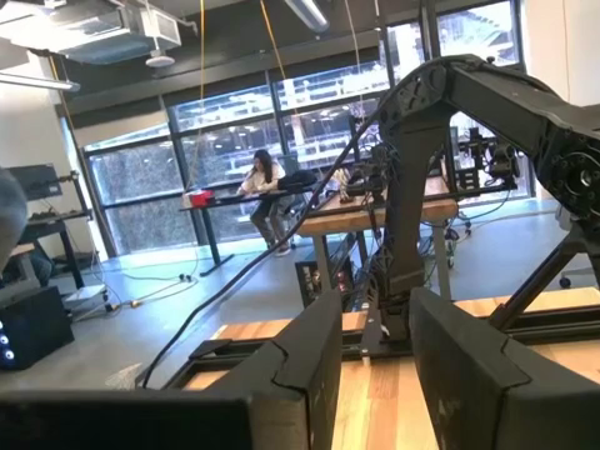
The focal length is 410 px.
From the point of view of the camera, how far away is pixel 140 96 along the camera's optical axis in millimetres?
4849

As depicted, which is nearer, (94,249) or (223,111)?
(223,111)

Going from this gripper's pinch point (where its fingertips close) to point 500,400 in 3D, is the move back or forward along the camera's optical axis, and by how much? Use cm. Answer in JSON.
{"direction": "back", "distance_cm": 5.1}

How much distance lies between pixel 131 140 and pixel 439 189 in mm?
4079

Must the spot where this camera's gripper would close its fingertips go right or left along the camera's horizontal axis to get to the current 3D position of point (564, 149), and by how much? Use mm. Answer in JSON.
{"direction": "right", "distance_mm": 154}

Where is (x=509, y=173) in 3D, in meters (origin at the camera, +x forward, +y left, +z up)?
(1.707, -0.929, 0.231)

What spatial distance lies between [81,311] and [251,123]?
2.555 meters

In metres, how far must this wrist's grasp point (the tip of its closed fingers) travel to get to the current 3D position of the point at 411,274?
0.495

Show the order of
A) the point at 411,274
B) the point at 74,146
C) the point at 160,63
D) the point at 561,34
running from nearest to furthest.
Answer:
the point at 411,274, the point at 561,34, the point at 160,63, the point at 74,146

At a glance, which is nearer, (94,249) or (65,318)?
(65,318)

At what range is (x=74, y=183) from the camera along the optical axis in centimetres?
426.7

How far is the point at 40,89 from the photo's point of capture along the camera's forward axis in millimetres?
4819

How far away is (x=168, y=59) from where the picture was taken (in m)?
4.417

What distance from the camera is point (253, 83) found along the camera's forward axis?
4.482 m

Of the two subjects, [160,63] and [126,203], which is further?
[126,203]

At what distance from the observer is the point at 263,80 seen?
4447 mm

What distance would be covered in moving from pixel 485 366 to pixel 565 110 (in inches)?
11.25

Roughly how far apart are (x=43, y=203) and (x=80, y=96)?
5.442 ft

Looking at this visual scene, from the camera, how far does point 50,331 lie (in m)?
3.341

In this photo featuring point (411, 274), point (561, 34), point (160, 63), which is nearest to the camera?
point (411, 274)

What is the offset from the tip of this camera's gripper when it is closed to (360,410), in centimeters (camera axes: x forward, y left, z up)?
(41.7, -5.9, -22.5)

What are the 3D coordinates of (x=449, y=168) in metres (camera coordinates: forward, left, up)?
(2.253, -0.860, 0.328)

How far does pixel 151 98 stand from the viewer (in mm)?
4826

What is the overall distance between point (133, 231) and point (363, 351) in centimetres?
519.9

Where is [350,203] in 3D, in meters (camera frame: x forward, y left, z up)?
(2.128, -0.272, 0.116)

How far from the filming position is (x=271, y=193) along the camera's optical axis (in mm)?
4235

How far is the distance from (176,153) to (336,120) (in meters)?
1.933
